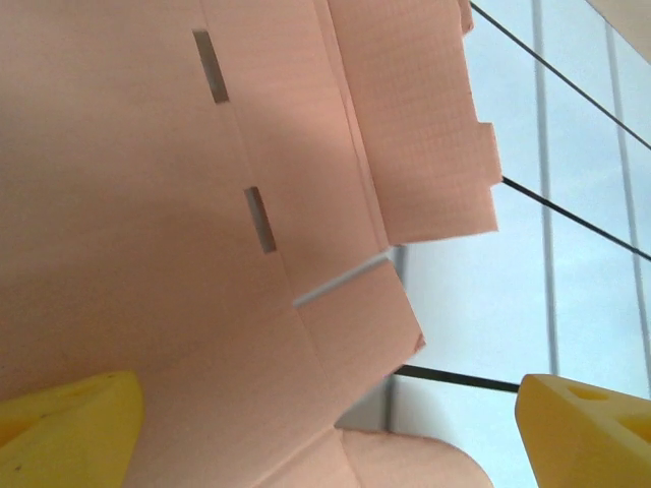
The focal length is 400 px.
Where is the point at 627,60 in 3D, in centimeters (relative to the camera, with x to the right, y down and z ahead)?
(25.2, -15.4, 33.1)

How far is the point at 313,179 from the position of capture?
0.13m

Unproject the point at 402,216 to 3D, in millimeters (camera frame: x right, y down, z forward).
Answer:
(28, -11, 143)

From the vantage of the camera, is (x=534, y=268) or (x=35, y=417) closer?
(x=35, y=417)

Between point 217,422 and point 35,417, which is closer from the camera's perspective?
point 35,417

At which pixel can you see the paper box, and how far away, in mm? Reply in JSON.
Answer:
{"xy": [152, 202], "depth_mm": 103}

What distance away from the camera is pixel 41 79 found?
0.304 ft

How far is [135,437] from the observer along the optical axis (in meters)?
0.09

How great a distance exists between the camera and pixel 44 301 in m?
0.09

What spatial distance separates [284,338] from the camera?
0.396 ft

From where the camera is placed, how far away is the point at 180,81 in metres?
0.11

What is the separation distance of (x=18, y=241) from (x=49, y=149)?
2.2 centimetres

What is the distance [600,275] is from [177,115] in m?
0.24

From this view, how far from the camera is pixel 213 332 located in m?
0.11

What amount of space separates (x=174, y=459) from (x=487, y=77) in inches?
8.79

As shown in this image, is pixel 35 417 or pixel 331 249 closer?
pixel 35 417

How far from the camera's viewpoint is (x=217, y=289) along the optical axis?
0.364ft

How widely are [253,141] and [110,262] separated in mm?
52
